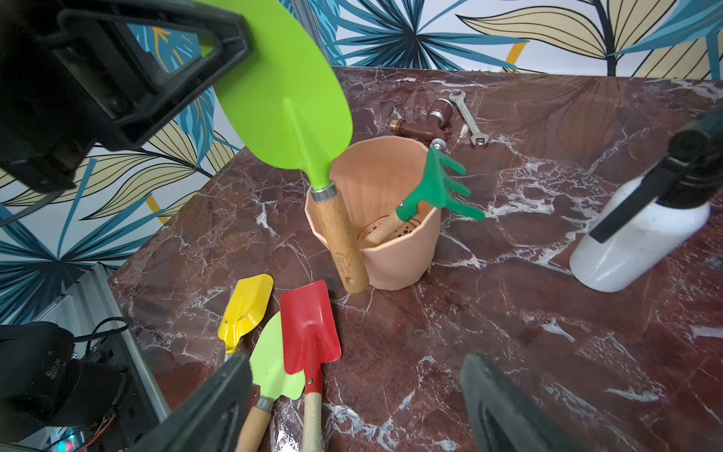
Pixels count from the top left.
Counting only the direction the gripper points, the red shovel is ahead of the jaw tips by six inches.
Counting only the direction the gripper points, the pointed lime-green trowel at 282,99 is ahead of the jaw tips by four inches.
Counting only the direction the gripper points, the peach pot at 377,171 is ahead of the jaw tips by nine inches.
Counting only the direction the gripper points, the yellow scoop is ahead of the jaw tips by seven inches.
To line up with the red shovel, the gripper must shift left.
